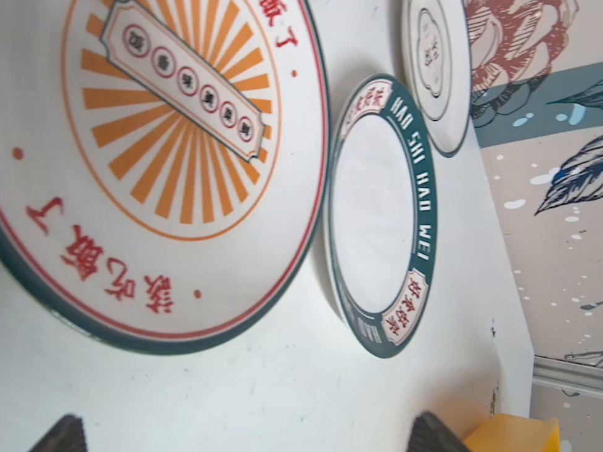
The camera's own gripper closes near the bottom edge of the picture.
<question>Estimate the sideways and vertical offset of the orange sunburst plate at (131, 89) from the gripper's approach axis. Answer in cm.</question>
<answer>4.1 to the left / 5.2 up</answer>
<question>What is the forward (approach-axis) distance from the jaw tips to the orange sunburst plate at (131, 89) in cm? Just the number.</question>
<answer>8.8</answer>
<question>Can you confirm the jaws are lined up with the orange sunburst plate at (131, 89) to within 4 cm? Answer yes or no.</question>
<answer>no</answer>
